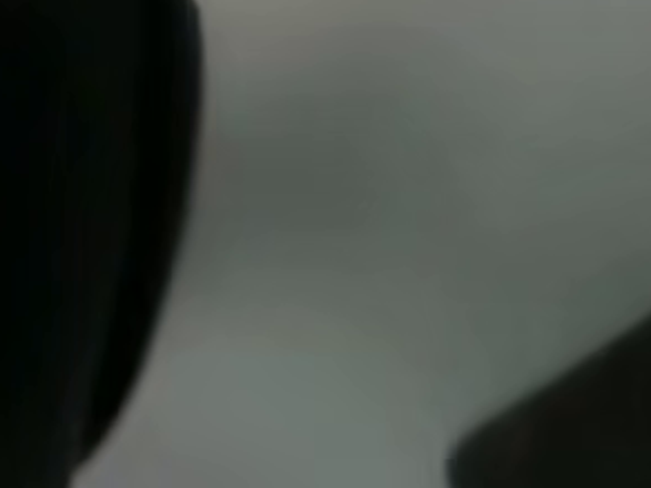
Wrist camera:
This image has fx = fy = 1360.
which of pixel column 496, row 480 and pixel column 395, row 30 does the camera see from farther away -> pixel column 395, row 30
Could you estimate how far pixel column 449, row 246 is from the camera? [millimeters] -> 474 millimetres
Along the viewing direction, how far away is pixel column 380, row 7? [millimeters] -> 523 millimetres
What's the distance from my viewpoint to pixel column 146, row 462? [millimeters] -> 513 millimetres
